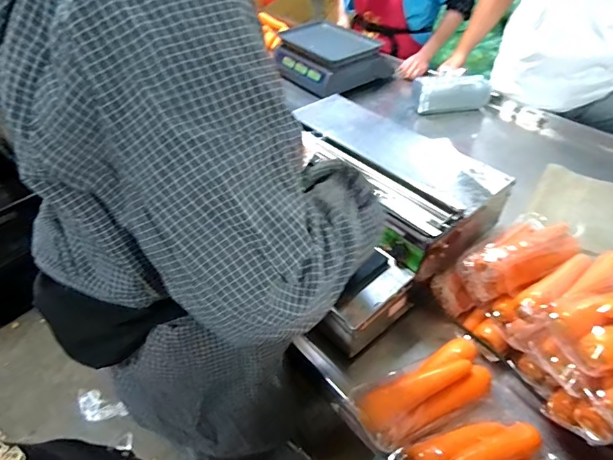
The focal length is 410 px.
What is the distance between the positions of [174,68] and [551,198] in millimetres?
973

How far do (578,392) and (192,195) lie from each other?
0.54m

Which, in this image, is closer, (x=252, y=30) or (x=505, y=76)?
(x=252, y=30)

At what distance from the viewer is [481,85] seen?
1.23 m

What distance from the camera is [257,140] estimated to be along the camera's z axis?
309 mm

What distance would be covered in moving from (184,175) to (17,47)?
146 mm

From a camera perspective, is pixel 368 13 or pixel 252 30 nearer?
pixel 252 30

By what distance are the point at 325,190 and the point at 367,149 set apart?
0.38 m

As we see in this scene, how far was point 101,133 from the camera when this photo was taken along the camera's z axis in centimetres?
30.4

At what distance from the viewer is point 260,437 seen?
0.62 m

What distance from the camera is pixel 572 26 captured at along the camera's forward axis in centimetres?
104.0

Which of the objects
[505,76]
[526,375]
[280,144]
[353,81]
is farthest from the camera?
[353,81]

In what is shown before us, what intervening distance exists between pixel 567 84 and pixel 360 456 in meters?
1.10

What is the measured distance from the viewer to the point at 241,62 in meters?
0.30

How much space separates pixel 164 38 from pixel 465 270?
0.58m

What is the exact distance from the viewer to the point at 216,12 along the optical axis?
11.39 inches

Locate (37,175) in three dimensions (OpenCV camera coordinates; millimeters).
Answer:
(-214, -43, 327)

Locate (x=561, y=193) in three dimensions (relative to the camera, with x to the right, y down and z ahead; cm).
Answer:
(61.9, -8.8, 98.5)

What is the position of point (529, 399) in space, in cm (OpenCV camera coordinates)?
(34.2, 26.0, 62.7)

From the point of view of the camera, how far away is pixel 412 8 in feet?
4.57

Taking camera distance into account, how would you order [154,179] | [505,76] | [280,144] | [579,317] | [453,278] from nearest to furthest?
[154,179]
[280,144]
[579,317]
[453,278]
[505,76]

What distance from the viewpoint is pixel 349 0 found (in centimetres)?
150.4
